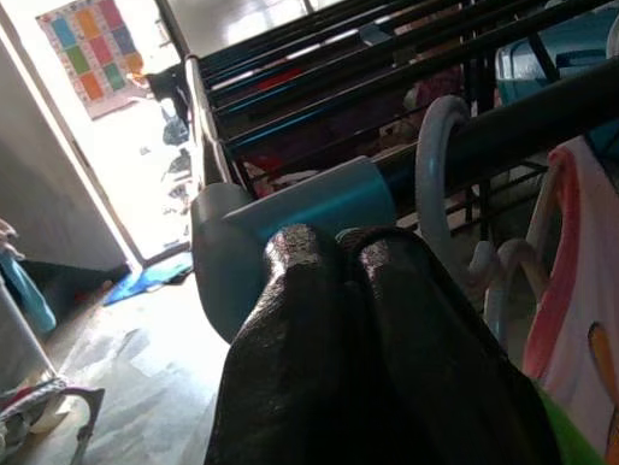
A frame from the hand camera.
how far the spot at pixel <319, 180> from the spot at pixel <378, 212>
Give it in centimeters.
2.3 centimeters.
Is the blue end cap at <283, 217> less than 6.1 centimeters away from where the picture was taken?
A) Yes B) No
B
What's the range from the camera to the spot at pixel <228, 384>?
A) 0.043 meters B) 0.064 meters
B
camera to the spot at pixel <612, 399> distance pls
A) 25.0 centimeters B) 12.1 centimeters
A
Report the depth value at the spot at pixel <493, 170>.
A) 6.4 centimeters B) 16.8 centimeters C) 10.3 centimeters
B
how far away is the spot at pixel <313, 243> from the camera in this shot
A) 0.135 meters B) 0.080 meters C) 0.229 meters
B
